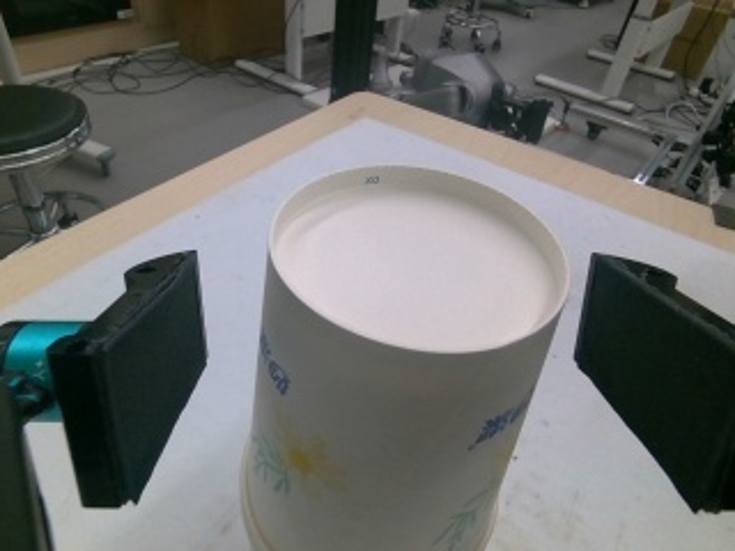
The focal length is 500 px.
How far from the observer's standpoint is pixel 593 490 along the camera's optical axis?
26.2 cm

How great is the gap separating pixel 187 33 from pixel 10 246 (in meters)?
1.57

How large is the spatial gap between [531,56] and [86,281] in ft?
10.22

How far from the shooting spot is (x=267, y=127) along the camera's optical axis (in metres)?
1.95

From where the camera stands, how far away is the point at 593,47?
321.5 cm

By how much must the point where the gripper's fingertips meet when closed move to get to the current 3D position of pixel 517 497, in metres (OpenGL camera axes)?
(0.071, -0.105, -0.141)

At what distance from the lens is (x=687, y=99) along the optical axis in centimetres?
259.6

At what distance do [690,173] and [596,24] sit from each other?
2647mm

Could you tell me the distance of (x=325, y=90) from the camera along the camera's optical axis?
2.17m

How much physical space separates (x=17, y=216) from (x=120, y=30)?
147.6 centimetres

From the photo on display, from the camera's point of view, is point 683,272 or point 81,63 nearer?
point 683,272

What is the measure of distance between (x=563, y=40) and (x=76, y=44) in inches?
112.69

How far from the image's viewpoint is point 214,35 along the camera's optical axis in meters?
2.25

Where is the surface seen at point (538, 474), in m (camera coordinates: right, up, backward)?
(0.090, -0.105, -0.265)

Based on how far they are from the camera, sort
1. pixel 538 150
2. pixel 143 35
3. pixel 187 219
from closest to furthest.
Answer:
1. pixel 187 219
2. pixel 538 150
3. pixel 143 35

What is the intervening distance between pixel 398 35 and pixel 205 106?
45.94 inches

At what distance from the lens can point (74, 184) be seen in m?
1.52

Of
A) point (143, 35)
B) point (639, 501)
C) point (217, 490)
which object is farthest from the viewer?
point (143, 35)

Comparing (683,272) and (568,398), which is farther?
(683,272)

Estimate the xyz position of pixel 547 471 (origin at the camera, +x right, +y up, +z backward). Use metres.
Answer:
(0.095, -0.104, -0.267)

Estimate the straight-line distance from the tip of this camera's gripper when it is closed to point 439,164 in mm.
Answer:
423

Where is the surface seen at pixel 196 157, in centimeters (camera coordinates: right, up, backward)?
(-60.4, 41.7, -172.7)

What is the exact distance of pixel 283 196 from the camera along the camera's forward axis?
1.431ft

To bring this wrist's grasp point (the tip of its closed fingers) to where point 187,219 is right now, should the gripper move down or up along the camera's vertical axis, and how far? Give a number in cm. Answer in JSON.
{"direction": "up", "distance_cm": 5.3}

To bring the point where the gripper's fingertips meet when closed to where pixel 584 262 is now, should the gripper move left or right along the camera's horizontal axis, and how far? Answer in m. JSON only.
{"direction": "right", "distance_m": 0.170}

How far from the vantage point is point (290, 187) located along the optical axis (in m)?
0.45

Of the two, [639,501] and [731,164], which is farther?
[731,164]
